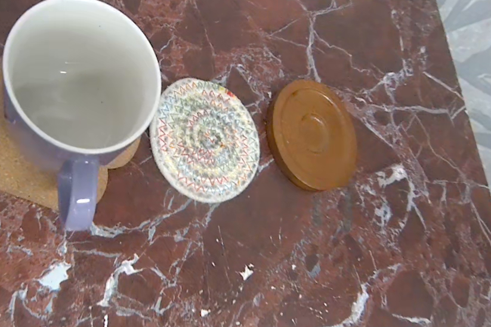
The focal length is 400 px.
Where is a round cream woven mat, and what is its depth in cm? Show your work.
Position in the image: (205, 139)
Endpoints: (186, 196), (225, 88)
Size in pixels = sqrt((225 - 186)**2 + (196 - 88)**2) = 115 px
Actual size ~ 10.4 cm
Depth = focal length * actual size / size in pixels = 400 * 10.4 / 115 = 36.2 cm
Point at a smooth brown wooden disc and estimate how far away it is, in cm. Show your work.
Position in the image: (311, 136)
Endpoints: (303, 79), (319, 191)
Size in pixels = sqrt((319 - 303)**2 + (191 - 79)**2) = 113 px
Actual size ~ 10.8 cm
Depth = focal length * actual size / size in pixels = 400 * 10.8 / 113 = 38.2 cm
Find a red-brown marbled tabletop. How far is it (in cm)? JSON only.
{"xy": [186, 296], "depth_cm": 32.0}
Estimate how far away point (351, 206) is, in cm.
42.3
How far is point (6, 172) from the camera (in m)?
0.275
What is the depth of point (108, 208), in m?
0.308
